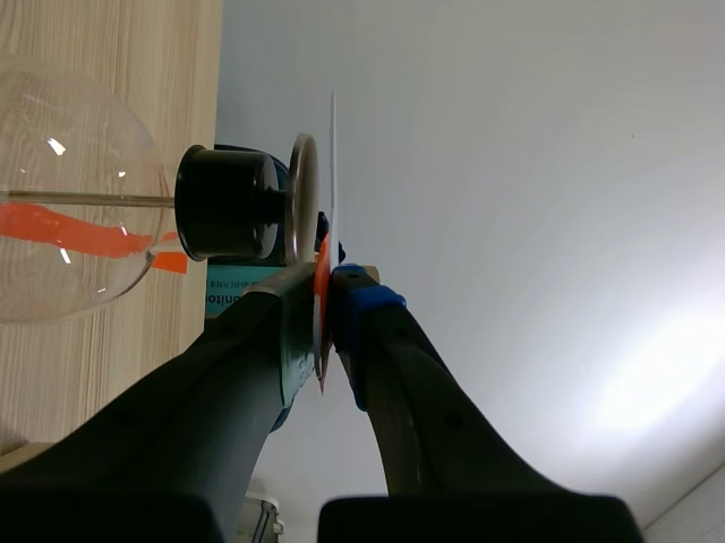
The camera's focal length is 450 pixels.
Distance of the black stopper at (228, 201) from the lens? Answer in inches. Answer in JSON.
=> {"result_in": 5.3}
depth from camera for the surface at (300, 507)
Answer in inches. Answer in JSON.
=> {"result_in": 81.1}
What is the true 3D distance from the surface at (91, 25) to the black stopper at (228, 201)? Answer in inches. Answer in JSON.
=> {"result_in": 9.2}
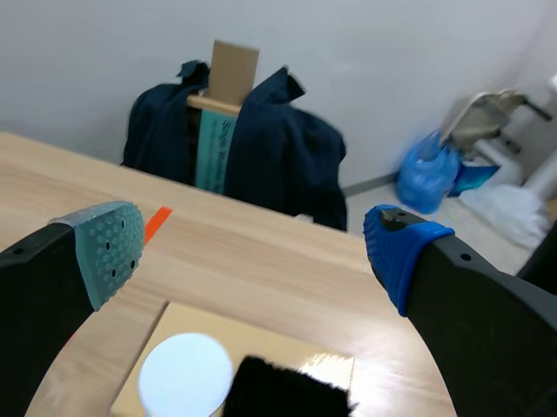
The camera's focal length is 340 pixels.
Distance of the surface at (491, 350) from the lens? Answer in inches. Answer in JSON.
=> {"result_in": 2.7}
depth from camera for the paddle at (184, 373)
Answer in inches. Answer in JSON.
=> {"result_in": 10.4}
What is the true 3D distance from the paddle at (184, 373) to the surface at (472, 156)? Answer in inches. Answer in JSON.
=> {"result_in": 83.8}
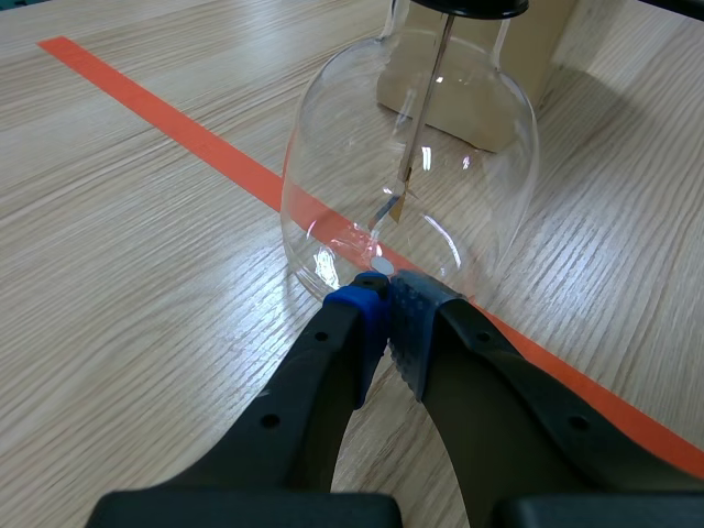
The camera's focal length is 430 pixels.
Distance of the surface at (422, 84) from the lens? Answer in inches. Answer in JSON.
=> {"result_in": 5.0}
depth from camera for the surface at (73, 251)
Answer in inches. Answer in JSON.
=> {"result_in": 7.5}
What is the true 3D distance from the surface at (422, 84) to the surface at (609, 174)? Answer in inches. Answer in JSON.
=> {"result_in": 7.9}
